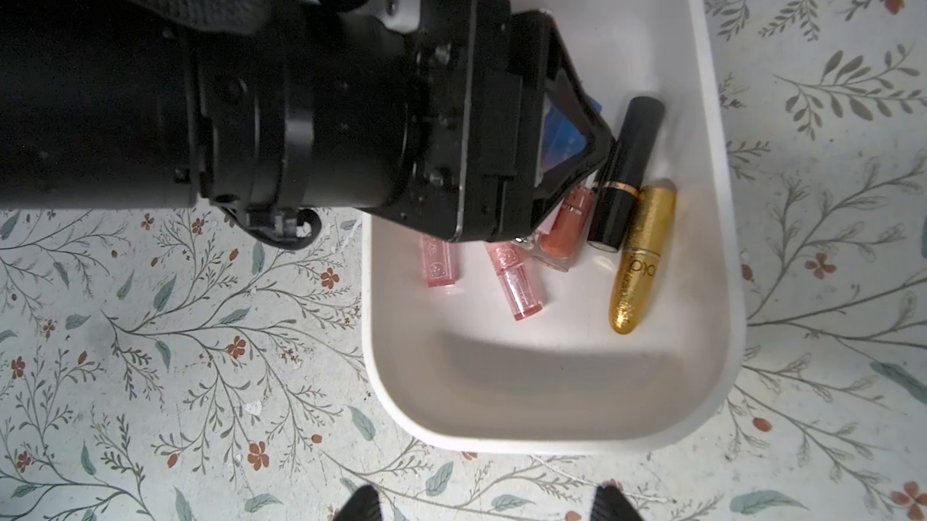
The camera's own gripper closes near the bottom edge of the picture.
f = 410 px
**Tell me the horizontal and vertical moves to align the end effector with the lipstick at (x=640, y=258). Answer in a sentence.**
76 millimetres to the right and 0 millimetres up should do it.

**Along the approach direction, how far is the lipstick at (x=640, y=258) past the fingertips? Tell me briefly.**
That'd be 134 millimetres.

